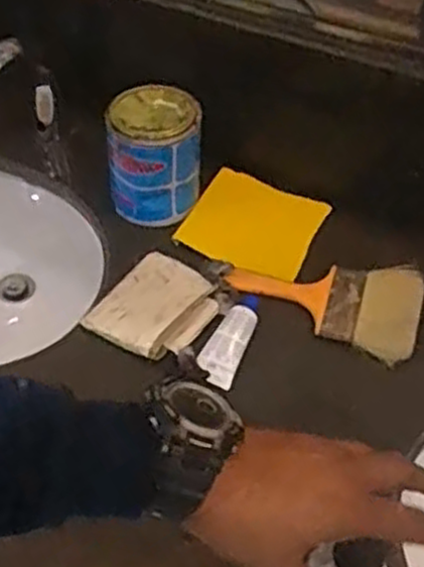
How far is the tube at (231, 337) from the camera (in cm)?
79.9
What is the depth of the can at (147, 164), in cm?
90.5
